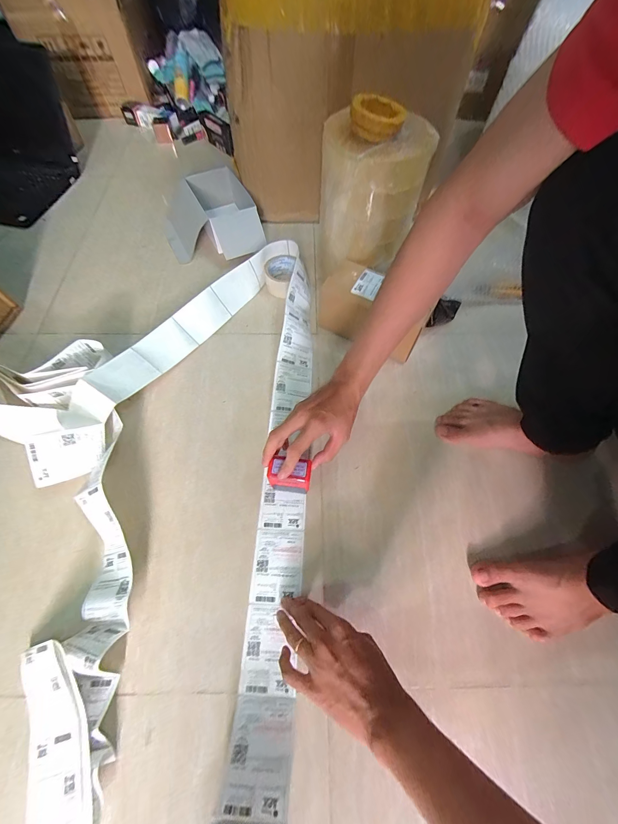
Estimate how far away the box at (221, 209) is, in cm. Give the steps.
Edges: (165, 231), (264, 231)
Real size ≈ 24.6 cm
Size in the image = 264 - 165 = 99 px
Focal length ≈ 310 px
Distance from the camera = focal length * real size / size in the image = 310 * 24.6 / 99 = 77.0 cm
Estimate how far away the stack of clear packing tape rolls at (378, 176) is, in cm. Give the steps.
Edges: (382, 96), (374, 271)
Real size ≈ 31.4 cm
Size in the image = sqrt((382 - 374)^2 + (271 - 96)^2) = 175 px
Distance from the camera = focal length * real size / size in the image = 310 * 31.4 / 175 = 55.6 cm
